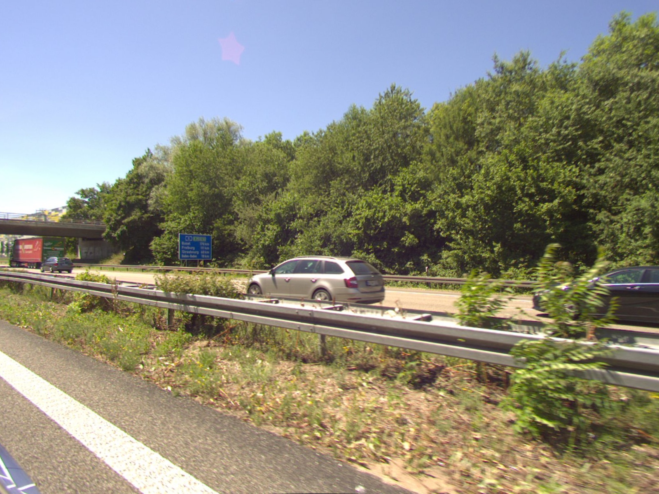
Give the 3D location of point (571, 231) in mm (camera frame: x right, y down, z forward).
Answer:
(13776, -862, 23758)

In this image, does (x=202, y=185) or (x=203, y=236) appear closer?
(x=203, y=236)

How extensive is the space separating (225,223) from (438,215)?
95.1 ft

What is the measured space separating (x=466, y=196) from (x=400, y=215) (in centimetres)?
488

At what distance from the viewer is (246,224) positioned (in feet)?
141

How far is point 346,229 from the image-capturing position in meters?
33.1

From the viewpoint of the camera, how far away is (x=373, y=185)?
32.8m

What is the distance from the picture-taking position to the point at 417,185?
31.2 metres

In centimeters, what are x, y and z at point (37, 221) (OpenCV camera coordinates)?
(-4598, -393, 6360)

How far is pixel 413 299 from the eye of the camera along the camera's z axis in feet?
30.4

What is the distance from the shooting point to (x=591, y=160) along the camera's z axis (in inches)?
992

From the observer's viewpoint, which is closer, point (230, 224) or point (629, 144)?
point (629, 144)

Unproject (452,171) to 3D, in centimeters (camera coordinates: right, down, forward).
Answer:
(854, -513, 2882)

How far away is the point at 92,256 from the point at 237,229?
41.5 m

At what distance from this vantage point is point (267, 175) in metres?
46.5

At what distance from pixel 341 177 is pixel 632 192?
21754 mm

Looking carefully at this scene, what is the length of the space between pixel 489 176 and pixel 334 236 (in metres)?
12.2

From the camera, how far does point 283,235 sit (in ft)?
125

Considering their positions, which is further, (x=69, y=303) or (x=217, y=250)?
(x=217, y=250)

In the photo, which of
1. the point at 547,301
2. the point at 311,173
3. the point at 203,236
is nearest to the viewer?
the point at 547,301

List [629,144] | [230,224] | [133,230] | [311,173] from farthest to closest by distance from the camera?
[133,230] → [230,224] → [311,173] → [629,144]

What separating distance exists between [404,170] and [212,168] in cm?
2709

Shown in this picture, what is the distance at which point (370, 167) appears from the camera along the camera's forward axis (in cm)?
3496
